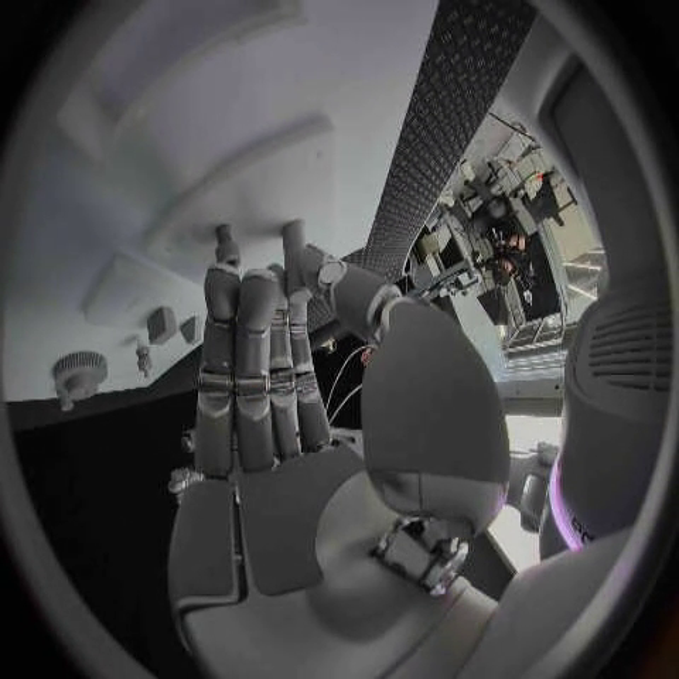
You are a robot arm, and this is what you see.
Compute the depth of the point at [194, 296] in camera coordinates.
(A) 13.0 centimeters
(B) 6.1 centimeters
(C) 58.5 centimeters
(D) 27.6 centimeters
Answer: A
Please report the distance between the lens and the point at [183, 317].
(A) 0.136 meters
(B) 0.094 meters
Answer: A
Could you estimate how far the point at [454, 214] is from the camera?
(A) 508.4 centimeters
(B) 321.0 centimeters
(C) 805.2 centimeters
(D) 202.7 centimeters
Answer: D
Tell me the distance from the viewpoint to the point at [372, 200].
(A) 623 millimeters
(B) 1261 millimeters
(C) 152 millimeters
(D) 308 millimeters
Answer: C
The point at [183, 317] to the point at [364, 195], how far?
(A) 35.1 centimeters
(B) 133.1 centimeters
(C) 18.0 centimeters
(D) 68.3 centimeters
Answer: C
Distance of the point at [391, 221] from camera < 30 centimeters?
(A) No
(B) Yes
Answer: B
